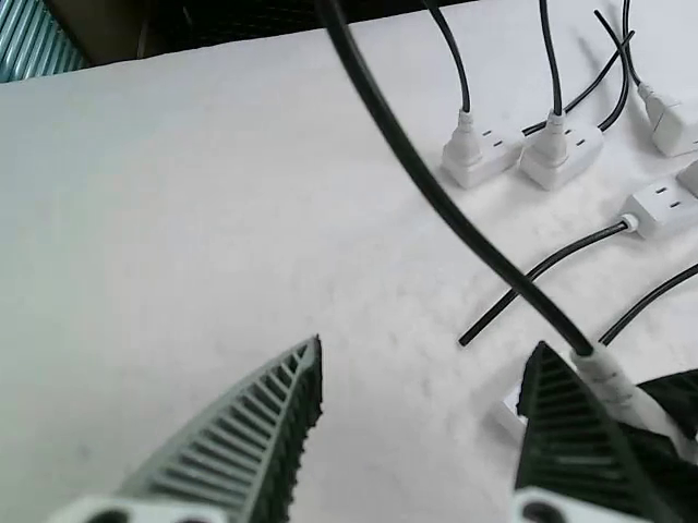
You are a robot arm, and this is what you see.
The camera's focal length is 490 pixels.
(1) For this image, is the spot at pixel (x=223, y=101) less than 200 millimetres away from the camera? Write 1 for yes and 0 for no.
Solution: 0
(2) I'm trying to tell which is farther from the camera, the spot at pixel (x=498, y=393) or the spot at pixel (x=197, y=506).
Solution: the spot at pixel (x=498, y=393)
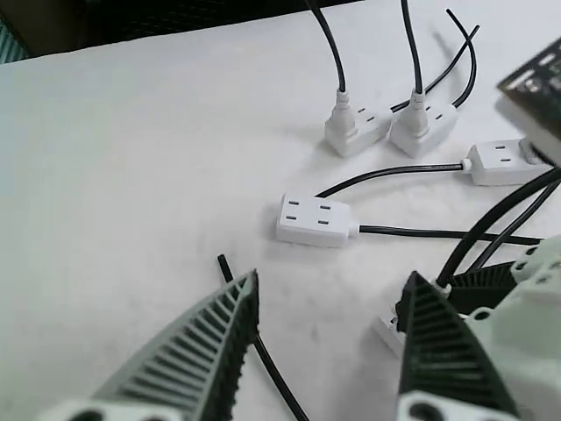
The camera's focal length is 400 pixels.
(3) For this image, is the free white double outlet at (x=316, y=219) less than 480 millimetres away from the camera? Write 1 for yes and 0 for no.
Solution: 1
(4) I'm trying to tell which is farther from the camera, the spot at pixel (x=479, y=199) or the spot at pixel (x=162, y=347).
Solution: the spot at pixel (x=479, y=199)
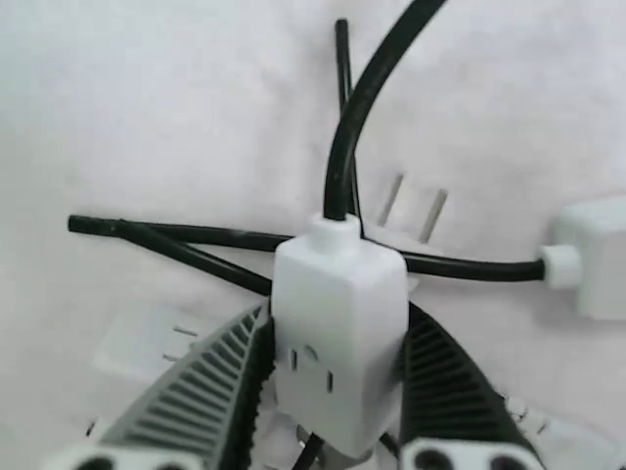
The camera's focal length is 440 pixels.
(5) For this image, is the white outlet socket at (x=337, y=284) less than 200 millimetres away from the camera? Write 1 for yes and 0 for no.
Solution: 1
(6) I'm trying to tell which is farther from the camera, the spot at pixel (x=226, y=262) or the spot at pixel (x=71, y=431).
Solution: the spot at pixel (x=71, y=431)
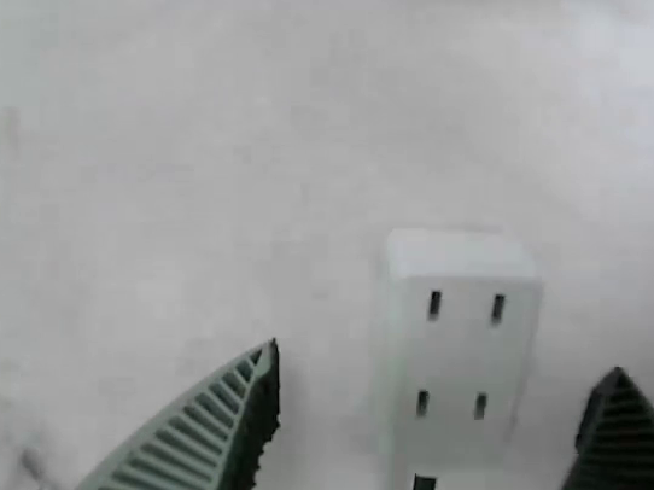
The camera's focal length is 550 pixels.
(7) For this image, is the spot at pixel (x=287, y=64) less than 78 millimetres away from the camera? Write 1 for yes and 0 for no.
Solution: 0
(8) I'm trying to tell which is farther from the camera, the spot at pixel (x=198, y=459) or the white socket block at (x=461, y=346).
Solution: the white socket block at (x=461, y=346)
